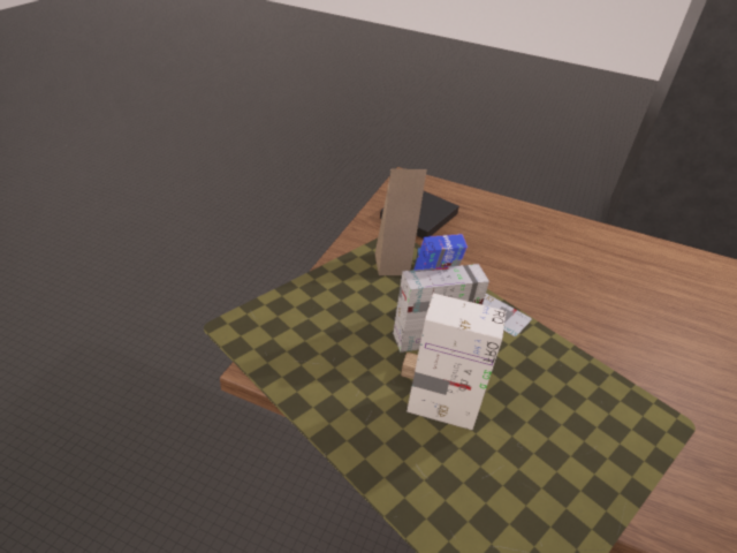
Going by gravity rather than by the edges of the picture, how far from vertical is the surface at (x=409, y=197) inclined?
roughly 0°

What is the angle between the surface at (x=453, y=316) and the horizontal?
roughly 0°

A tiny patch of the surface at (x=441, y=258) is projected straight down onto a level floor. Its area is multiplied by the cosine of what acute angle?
roughly 77°

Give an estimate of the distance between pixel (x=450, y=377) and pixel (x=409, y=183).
roughly 30.4 cm

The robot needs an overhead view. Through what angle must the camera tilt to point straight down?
roughly 51°

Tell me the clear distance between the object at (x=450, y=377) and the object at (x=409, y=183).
roughly 23.1 cm

